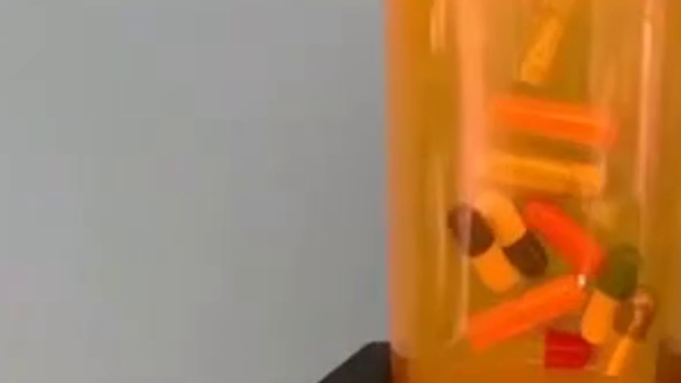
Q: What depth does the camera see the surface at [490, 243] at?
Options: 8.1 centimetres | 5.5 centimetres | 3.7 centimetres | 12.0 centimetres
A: 8.1 centimetres
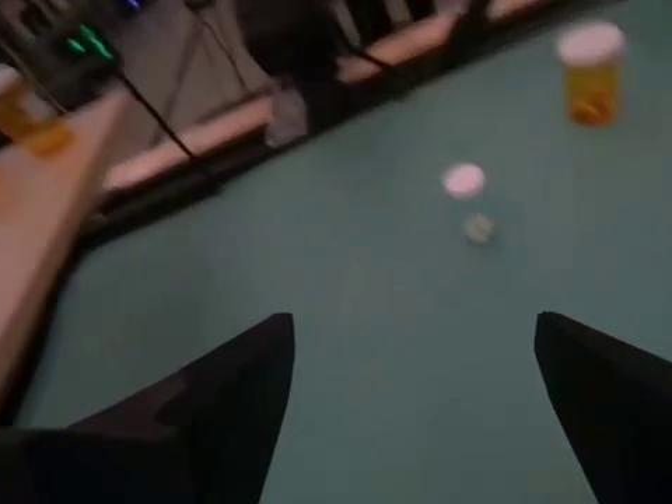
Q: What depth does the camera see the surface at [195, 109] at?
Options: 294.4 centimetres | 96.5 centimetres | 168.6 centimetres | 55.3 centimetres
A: 294.4 centimetres
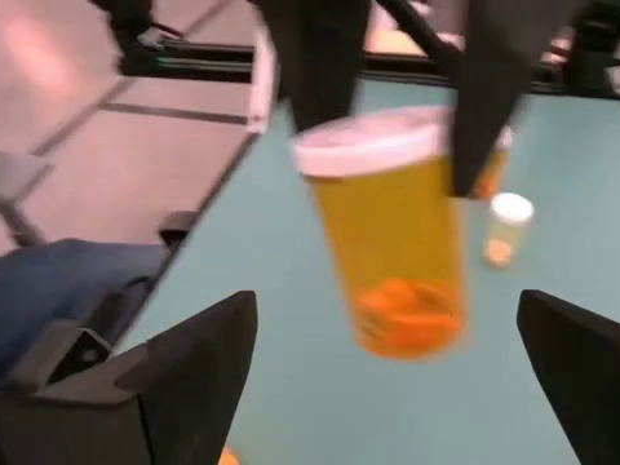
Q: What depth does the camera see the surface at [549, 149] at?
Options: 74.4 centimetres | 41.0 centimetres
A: 41.0 centimetres
